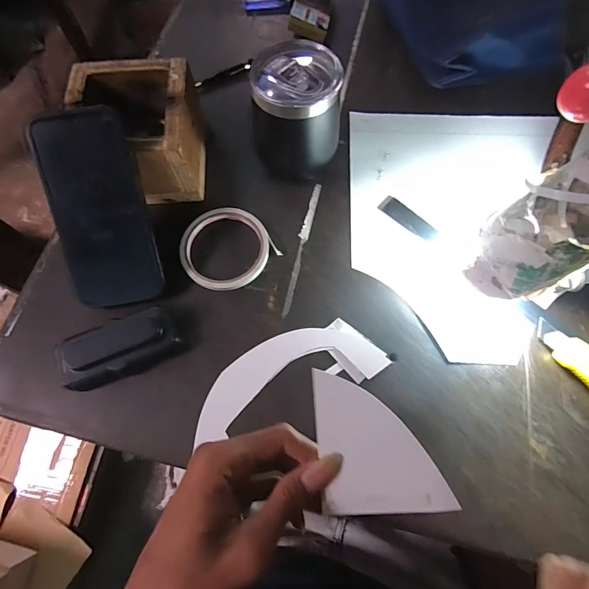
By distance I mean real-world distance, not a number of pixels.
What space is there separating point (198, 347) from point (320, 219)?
0.186 meters

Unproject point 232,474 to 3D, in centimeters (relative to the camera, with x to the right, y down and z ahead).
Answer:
(-3.6, 10.5, 20.0)

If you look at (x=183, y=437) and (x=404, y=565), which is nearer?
(x=183, y=437)

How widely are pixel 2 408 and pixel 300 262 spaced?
1.022 feet

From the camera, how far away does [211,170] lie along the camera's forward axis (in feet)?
1.323

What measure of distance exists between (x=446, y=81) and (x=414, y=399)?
0.388 m

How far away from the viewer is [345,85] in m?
0.444

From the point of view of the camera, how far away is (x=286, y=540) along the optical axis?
1.335 feet

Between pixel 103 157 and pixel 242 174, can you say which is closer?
pixel 103 157

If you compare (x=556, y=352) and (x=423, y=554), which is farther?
(x=423, y=554)

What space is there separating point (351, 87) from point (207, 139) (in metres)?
0.193

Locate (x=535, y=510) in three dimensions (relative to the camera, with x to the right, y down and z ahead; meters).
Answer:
(0.196, 0.175, 0.278)

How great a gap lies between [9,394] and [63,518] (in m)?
0.774

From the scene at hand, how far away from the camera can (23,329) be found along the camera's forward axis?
33.6 centimetres

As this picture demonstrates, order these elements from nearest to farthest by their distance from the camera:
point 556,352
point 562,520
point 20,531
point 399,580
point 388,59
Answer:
point 562,520, point 556,352, point 399,580, point 388,59, point 20,531

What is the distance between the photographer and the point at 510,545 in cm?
26.8

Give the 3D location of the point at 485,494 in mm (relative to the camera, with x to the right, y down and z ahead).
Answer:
(158, 165, 283)

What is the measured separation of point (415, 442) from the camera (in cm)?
22.0

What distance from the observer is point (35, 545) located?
32.83 inches

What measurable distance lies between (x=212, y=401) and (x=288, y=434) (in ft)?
0.378

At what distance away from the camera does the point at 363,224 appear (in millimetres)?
370

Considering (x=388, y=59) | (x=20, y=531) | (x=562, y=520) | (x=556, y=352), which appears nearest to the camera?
(x=562, y=520)

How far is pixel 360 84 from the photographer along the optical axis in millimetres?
435
